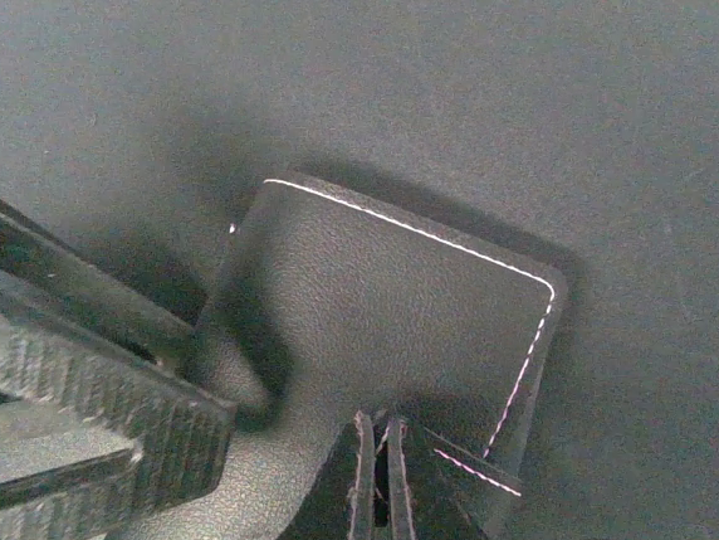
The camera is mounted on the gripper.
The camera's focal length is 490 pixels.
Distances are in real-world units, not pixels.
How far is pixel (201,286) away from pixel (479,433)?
82 millimetres

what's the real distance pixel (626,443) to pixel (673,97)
83 millimetres

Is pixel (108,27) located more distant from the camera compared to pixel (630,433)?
Yes

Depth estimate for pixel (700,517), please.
104 millimetres

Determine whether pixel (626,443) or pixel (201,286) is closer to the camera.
Pixel (626,443)

